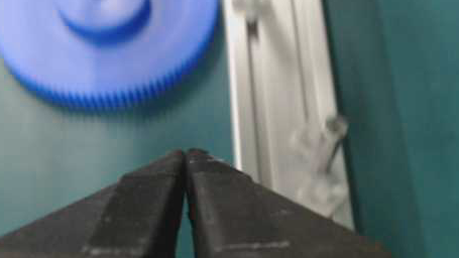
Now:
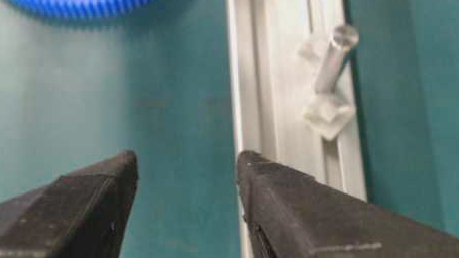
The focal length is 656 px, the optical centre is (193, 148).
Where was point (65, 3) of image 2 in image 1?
[84, 94]
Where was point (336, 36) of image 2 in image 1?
[328, 125]
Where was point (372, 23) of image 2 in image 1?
[362, 115]
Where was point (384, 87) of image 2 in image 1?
[375, 172]
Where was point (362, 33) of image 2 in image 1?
[352, 123]
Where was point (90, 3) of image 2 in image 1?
[107, 94]
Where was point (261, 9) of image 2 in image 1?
[262, 101]
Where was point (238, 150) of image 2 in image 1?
hidden
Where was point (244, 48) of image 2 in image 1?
[246, 136]
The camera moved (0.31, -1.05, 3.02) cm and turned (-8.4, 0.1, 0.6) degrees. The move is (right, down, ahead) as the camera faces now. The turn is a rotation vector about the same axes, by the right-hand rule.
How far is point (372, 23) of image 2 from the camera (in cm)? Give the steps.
Match in image 1: (362, 115)
Lens distortion: small
Corrected for the turn = (362, 115) rotated by (8.4, -0.1, -0.6) degrees = (363, 15)
Shift in x = 363 - 372 = -9 px, too small to triangulate
Depth by eye: about 36.6 cm
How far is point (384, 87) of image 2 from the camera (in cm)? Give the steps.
Match in image 1: (375, 172)
Lens distortion: small
Corrected for the turn = (375, 172) rotated by (8.4, -0.1, -0.6) degrees = (375, 74)
Shift in y = 74 - 87 = -13 px
Pixels from centre = 74 - 148 = -74 px
Depth = (focal length * move down - pixels from centre * move ahead) / shift = (656 * (-1.05) - (-74) * 3.02) / (-13) = (-688.8 - (-223.48)) / (-13) = -465.32 / (-13) = 35.8 cm
